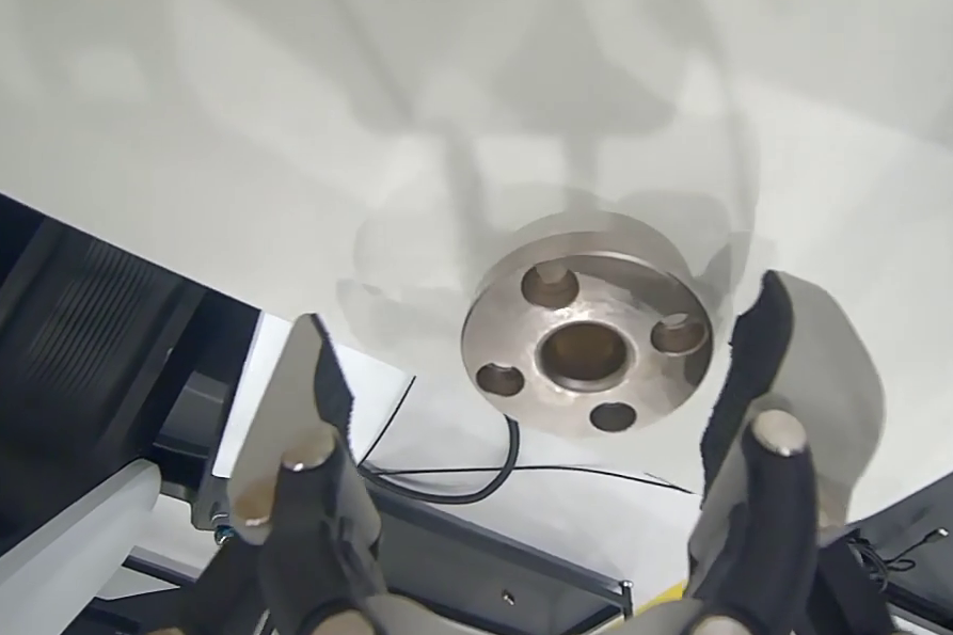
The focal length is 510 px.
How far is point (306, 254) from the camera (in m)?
0.130
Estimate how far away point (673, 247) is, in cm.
12.0
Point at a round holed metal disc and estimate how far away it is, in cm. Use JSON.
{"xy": [587, 333], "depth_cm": 11.5}
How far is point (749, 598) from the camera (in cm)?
6.4
